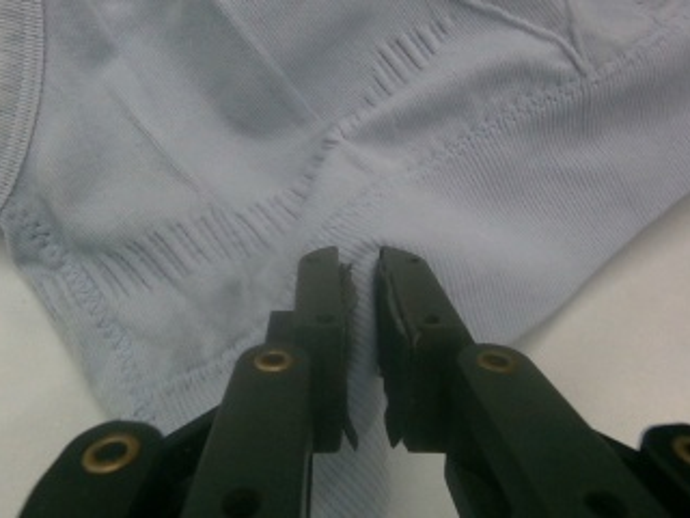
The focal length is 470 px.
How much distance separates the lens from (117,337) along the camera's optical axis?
0.109m

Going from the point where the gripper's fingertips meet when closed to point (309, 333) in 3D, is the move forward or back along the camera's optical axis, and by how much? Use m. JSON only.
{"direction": "back", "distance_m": 0.037}

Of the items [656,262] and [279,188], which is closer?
[279,188]

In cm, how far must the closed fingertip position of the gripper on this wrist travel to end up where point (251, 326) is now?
2.7

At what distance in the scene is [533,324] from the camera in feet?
0.488

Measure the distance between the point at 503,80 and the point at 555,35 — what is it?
0.026m

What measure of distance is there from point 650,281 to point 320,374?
15.4cm

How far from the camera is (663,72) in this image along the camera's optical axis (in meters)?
0.174

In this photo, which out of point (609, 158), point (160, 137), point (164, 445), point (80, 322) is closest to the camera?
point (164, 445)

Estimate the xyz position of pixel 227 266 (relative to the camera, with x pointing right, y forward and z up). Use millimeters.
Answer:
(-33, 129, -2)

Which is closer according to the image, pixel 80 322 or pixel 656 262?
pixel 80 322

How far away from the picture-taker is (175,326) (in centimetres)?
11.5

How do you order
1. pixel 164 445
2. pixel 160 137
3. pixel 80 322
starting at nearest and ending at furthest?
1. pixel 164 445
2. pixel 80 322
3. pixel 160 137

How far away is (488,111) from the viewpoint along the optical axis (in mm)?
158

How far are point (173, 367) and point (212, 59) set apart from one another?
111 mm

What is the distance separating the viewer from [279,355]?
0.071m

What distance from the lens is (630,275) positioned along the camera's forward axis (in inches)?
6.96

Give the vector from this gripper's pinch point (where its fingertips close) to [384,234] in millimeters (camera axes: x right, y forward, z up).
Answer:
(9, 9, 14)

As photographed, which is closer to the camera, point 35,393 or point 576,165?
point 35,393

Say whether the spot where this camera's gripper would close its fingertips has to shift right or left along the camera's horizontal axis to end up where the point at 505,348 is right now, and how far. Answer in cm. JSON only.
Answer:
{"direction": "right", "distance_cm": 2.3}

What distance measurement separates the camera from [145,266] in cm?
12.5

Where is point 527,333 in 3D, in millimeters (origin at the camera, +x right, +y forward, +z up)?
(55, 146, -23)

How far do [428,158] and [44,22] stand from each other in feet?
0.421

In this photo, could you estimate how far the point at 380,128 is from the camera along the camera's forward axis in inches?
6.29

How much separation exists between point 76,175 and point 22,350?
0.050m

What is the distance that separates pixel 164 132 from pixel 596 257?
154mm

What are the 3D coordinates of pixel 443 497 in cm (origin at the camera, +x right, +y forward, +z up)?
(2.5, 12.2, -6.1)
